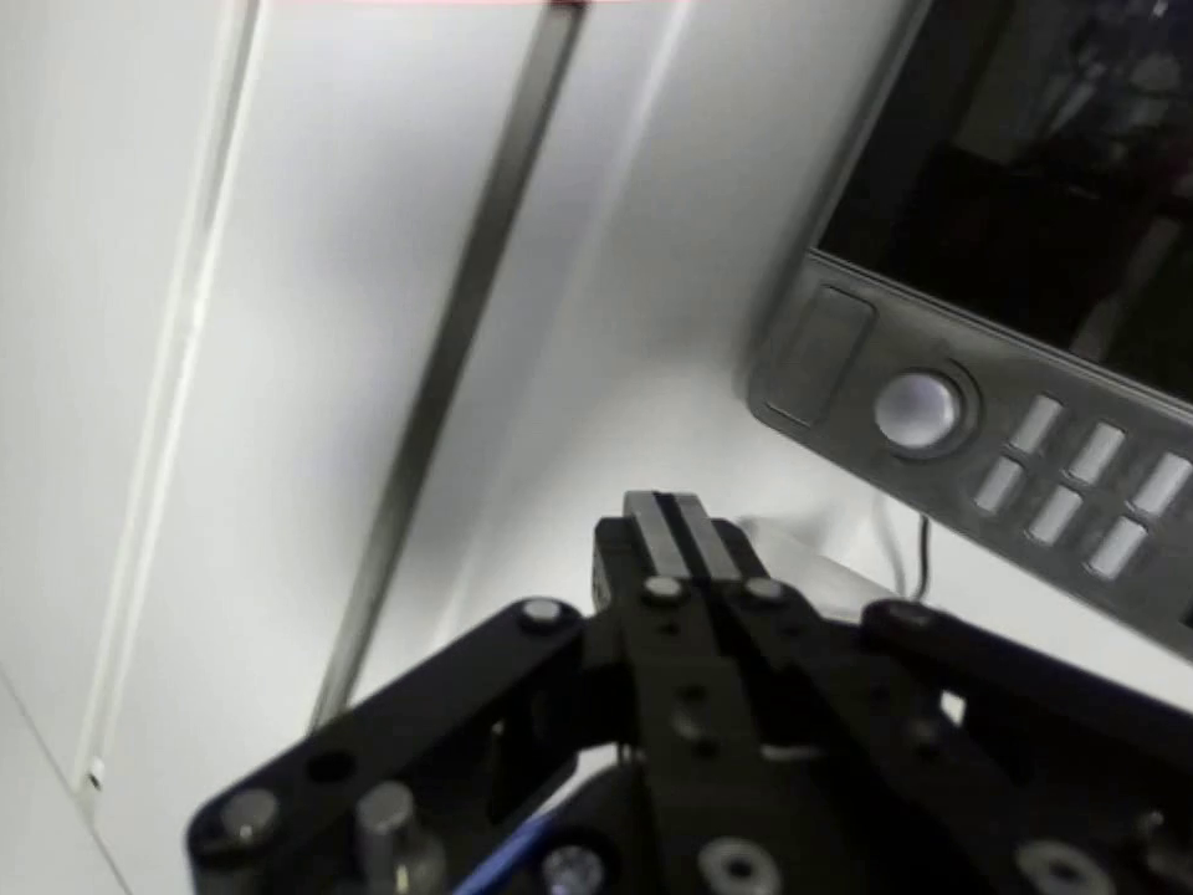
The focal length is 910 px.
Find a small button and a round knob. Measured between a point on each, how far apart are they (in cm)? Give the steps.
Small button: pixel (1061, 505), depth ≈ 34.3 cm
Round knob: pixel (917, 402), depth ≈ 37.2 cm
Gap across the image ≈ 5.8 cm
Depth gap = 37.2 - 34.3 = 2.9 cm
Total distance = sqrt(gap across the image^2 + depth gap^2) = sqrt(5.8^2 + 2.9^2) = 6.5 cm
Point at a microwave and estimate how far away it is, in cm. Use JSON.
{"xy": [1034, 356], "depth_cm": 34.7}
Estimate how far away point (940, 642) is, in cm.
12.0
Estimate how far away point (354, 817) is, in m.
0.09
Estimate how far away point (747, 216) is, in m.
0.38
